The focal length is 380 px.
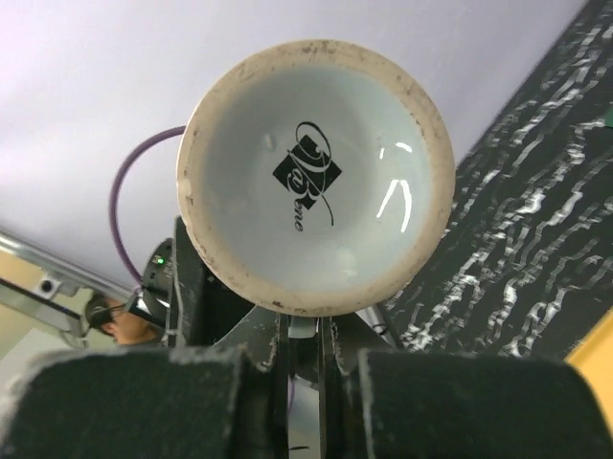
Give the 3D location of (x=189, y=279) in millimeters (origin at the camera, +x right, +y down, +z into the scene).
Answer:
(-71, 27, 218)

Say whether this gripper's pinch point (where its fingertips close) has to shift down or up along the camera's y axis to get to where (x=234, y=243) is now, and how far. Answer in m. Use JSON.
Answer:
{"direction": "up", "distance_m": 0.017}

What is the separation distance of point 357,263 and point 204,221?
0.126 feet

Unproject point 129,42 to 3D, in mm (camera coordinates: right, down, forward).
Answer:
(-314, -333, 645)

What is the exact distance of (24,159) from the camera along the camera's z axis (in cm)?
70.9

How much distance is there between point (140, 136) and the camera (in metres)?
0.709

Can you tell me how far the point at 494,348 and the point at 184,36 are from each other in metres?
0.688

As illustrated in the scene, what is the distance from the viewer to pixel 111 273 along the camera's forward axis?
0.816 meters

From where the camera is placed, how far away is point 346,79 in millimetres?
84

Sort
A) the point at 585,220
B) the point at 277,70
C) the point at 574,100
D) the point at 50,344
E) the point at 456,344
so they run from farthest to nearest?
the point at 50,344 > the point at 574,100 > the point at 456,344 > the point at 585,220 > the point at 277,70

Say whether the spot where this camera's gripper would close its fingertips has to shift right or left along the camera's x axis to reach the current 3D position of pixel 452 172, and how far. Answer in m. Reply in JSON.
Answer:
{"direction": "right", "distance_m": 0.036}

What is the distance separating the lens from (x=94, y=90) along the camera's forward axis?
2.200ft

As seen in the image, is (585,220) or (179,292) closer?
(179,292)

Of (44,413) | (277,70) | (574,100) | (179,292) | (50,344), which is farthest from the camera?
(50,344)

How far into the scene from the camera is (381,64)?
0.277 feet

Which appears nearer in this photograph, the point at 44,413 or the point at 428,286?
the point at 44,413

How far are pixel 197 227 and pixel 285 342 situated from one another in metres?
0.035

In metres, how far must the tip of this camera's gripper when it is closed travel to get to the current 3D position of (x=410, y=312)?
0.534

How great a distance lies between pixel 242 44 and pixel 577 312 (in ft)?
2.103

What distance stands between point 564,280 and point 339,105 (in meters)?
0.450

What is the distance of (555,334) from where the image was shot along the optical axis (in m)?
0.405

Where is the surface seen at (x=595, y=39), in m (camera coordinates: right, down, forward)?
(0.446, -0.304, 0.582)

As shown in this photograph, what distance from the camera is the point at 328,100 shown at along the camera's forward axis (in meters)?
0.087

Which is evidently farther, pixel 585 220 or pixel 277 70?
pixel 585 220

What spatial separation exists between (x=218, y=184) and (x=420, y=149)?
48 mm

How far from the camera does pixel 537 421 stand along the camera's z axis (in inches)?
1.18

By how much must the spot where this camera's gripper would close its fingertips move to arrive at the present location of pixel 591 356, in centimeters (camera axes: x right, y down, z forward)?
(27.3, 9.9, 20.9)
